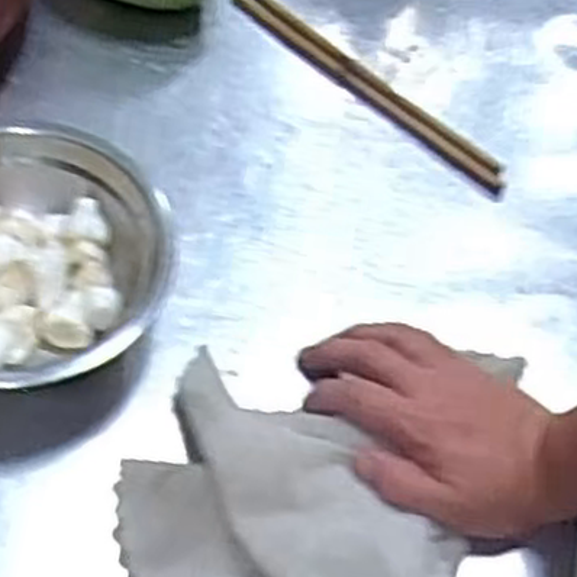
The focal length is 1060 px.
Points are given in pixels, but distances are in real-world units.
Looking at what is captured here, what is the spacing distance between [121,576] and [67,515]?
4.6 centimetres

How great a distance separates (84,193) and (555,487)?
0.304 meters

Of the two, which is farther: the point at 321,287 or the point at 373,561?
the point at 321,287

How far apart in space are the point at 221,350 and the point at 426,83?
263 mm

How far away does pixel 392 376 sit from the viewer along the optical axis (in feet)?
1.950

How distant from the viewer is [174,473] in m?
0.550

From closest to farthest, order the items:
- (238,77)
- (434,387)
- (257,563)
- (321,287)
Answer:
(257,563) < (434,387) < (321,287) < (238,77)

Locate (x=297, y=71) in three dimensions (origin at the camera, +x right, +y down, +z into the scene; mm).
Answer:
(6, -151, 742)

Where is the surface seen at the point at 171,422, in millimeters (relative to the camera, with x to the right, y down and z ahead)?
(-66, 76, 600)

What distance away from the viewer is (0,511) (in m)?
0.550

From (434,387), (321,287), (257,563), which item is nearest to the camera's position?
(257,563)

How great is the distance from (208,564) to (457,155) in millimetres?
337

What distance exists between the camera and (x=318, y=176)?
706 millimetres

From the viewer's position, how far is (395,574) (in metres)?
0.536

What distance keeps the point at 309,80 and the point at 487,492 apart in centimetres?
31.8

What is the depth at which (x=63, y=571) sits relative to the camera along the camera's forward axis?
1.767ft

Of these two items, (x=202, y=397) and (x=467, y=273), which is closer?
(x=202, y=397)

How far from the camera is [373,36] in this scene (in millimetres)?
776

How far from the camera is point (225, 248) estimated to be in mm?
664

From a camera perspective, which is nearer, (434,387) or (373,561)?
(373,561)

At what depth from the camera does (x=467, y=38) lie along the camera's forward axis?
78.7 centimetres

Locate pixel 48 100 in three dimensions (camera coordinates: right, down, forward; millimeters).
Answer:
(-160, -126, 693)

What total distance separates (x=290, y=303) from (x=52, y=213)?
15.4 centimetres
